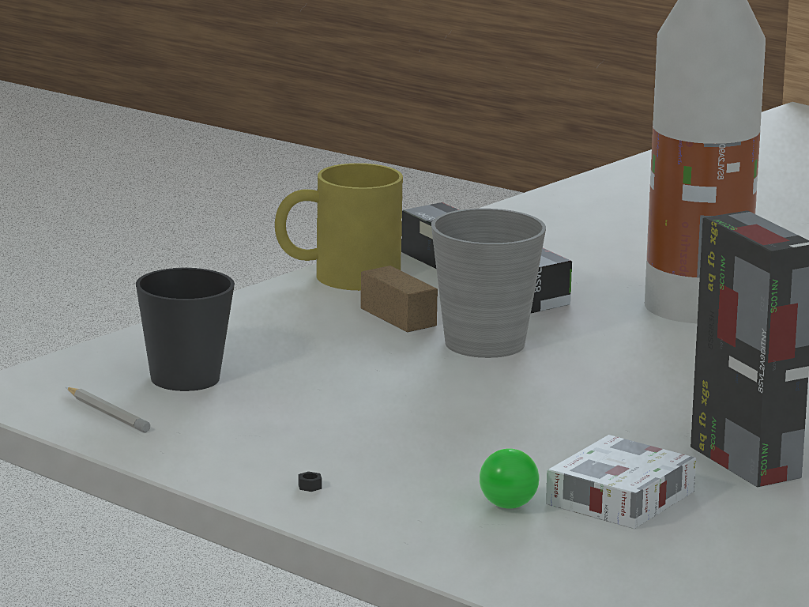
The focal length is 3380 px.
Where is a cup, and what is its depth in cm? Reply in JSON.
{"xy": [487, 278], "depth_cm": 266.4}
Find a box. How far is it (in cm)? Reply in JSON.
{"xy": [752, 348], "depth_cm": 243.2}
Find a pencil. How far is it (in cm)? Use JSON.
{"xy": [110, 409], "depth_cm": 255.5}
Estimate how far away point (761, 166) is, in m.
3.202
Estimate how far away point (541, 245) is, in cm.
268.4
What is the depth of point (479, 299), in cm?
267.3
